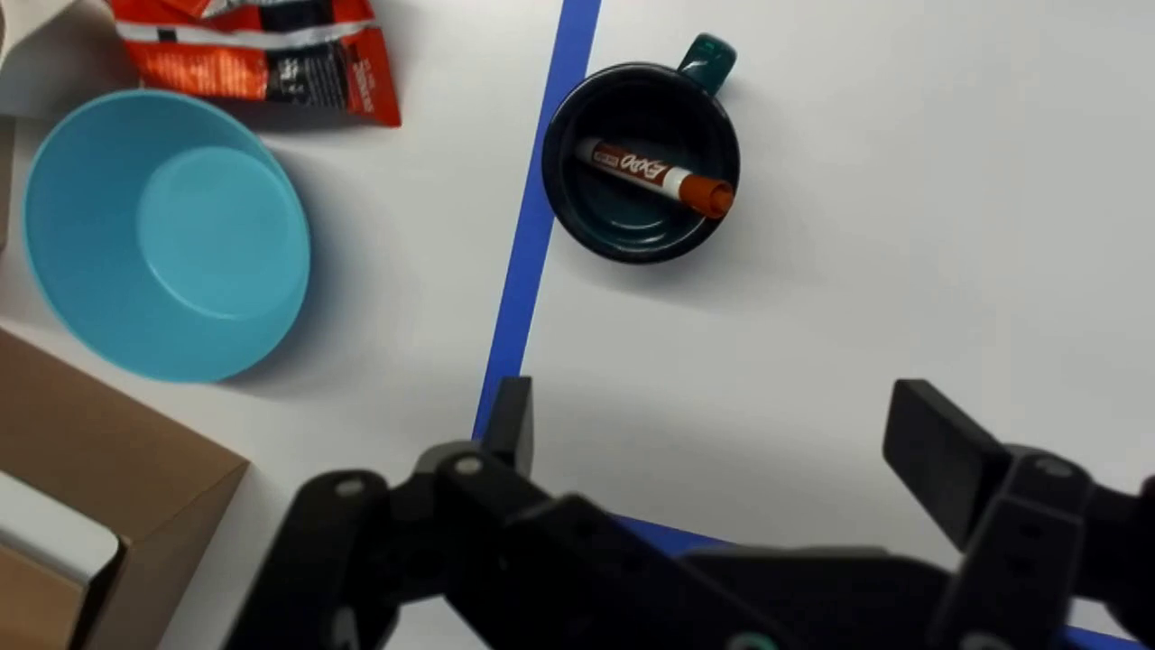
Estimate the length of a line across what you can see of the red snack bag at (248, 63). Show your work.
Real span ~ 15.1 cm
Edges: (133, 63), (390, 63)
Apparent span = 390 - 133 = 257 px
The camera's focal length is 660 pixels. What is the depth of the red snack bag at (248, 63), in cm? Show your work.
Depth = focal length * real span / apparent span = 660 * 15.1 / 257 = 38.8 cm
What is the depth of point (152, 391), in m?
0.48
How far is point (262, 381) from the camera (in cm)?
47.9
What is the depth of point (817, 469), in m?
0.47
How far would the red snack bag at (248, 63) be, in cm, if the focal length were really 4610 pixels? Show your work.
Depth = focal length * real span / apparent span = 4610 * 15.1 / 257 = 270.9 cm
